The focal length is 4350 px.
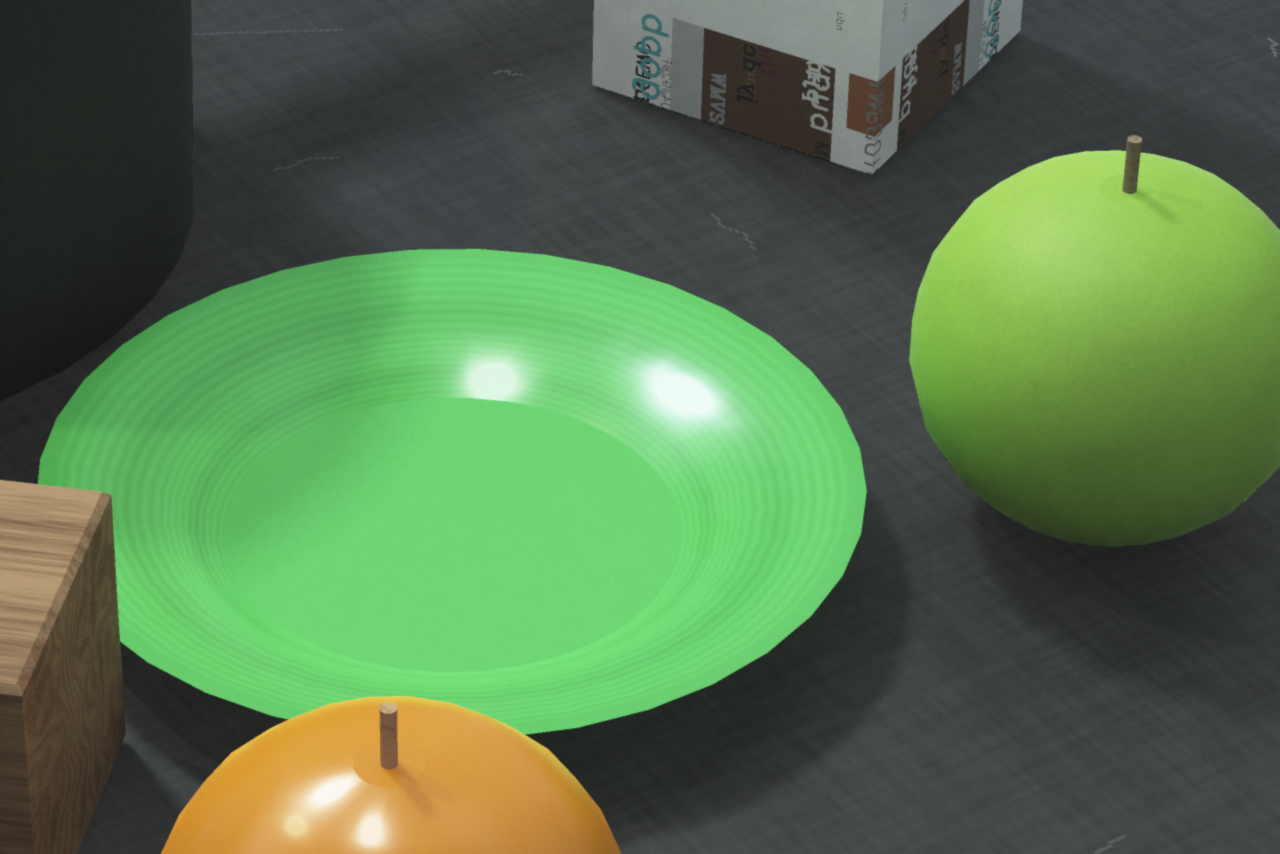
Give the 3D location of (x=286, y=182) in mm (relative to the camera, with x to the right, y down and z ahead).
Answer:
(-70, -48, 860)

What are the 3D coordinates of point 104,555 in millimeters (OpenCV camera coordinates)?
(-85, 20, 690)

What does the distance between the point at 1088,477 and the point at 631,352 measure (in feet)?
0.33

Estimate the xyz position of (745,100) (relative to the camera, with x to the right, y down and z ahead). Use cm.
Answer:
(2.1, -6.5, 87.3)

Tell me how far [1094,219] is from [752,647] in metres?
0.09

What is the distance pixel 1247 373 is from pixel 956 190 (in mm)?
142

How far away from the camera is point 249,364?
2.588 ft

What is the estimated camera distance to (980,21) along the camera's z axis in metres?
0.89

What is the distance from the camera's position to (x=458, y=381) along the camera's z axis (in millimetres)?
796

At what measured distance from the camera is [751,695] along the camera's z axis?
0.73 meters

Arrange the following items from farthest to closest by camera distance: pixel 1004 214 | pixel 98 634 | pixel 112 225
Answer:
pixel 112 225
pixel 1004 214
pixel 98 634

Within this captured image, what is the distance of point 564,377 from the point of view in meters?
0.79

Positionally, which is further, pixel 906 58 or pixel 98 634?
pixel 906 58

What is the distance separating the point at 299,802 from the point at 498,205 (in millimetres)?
264

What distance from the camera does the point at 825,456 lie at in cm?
76.4

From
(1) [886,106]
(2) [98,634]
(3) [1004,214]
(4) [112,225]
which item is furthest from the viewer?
(1) [886,106]

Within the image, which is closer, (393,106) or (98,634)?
(98,634)

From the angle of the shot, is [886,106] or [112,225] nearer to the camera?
[112,225]

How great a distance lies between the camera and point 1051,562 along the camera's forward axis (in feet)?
2.51

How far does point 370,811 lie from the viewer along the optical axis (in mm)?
607

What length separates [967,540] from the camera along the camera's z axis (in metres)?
0.77

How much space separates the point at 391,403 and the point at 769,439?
7.2cm

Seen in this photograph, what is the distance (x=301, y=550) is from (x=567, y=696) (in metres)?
0.07
